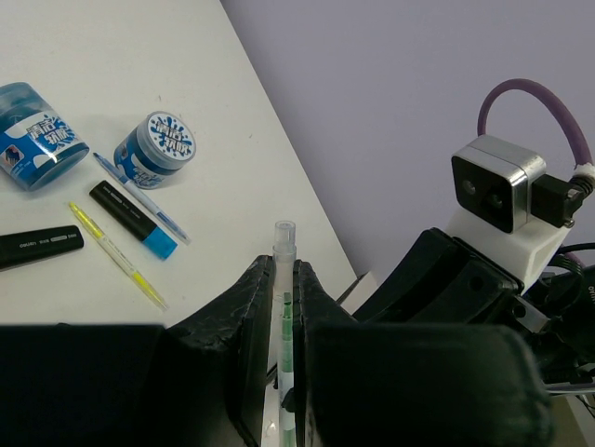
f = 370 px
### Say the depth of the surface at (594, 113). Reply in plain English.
I'd say 541 mm.

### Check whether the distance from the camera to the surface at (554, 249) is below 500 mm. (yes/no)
Yes

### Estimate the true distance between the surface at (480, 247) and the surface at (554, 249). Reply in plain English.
Close to 35 mm.

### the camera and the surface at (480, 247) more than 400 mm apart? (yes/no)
No

